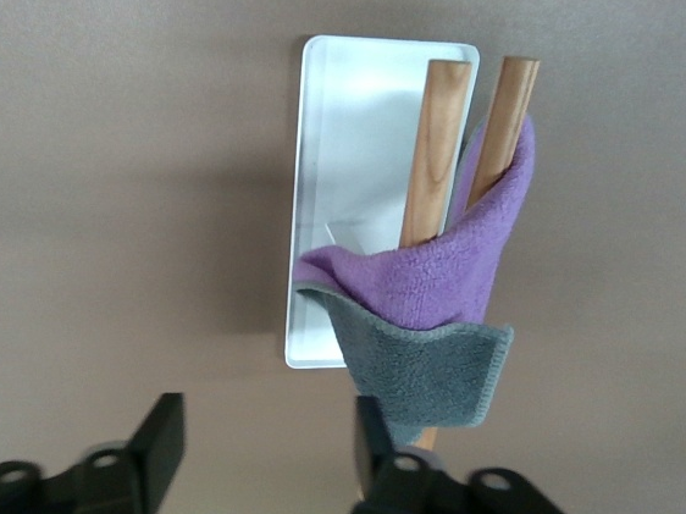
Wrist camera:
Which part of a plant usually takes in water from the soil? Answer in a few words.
The roots
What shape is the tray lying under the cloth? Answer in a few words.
Rectangular with rounded corners
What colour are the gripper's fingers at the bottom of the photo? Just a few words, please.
Black
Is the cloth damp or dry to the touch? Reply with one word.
Unknown
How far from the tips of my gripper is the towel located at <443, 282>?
3.7 inches
